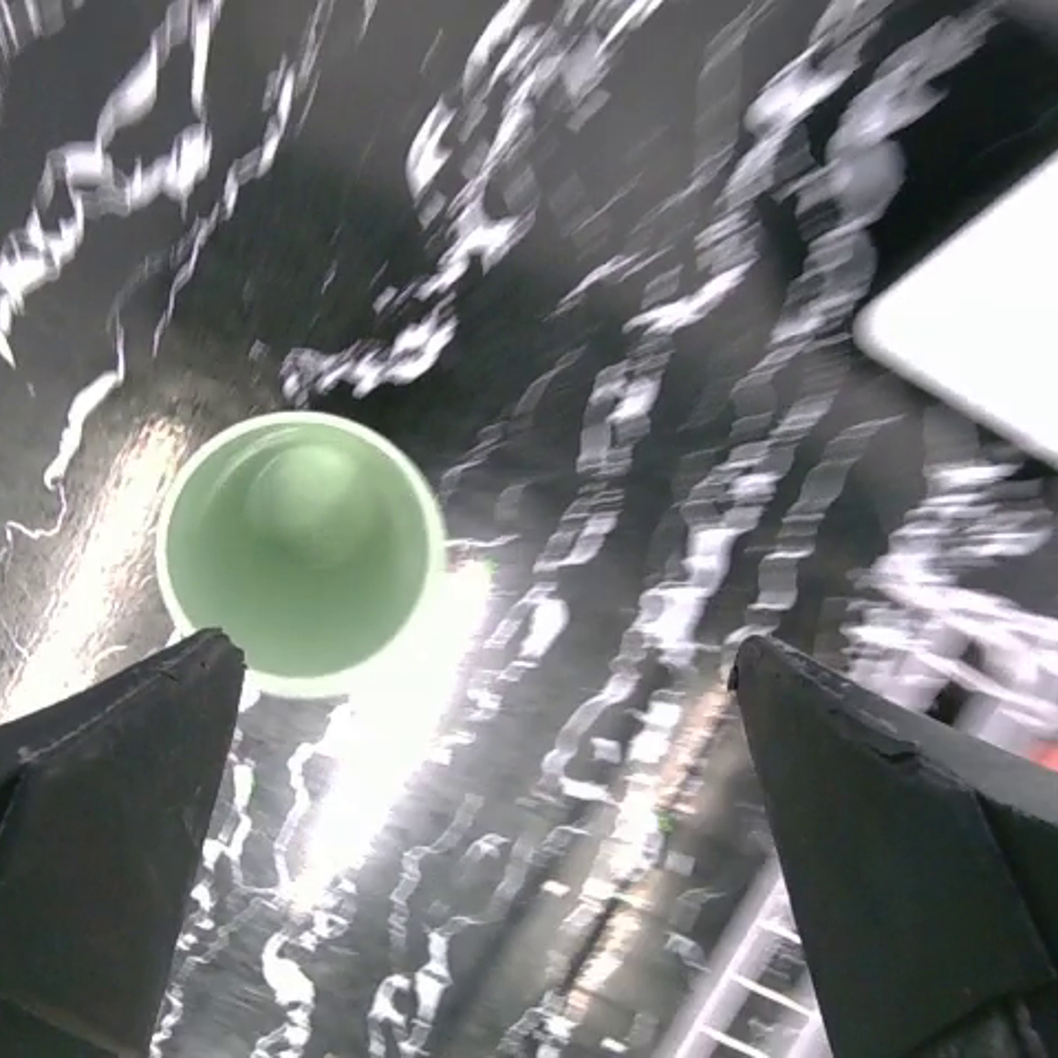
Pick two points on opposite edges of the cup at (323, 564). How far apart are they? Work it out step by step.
True span ≈ 7.7 cm
Endpoints: (185, 465), (412, 628)
Span in pixels = √((412 − 185)² + (628 − 465)²) = 279 px
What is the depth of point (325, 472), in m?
0.25
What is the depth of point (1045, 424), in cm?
36.0
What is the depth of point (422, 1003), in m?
0.38
